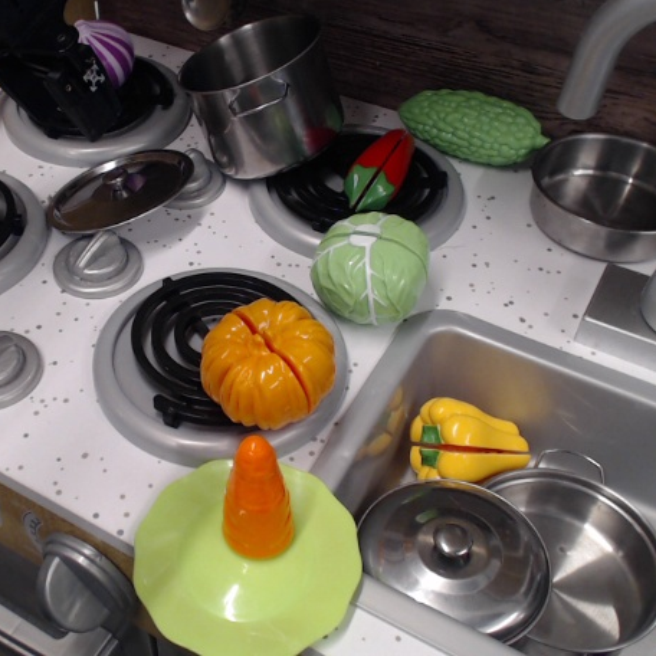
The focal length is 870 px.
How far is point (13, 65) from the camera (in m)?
0.493
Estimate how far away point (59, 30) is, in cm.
44.1
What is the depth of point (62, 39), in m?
0.435
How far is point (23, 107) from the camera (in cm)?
51.5
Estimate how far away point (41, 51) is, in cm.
44.0
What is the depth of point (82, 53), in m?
0.448
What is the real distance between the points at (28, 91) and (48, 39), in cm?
7.6
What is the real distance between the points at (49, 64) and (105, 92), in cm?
3.4
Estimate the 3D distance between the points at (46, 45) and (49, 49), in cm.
0.5
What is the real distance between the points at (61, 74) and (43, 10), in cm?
3.8
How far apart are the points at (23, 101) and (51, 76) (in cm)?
6.9
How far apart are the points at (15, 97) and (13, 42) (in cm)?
6.2
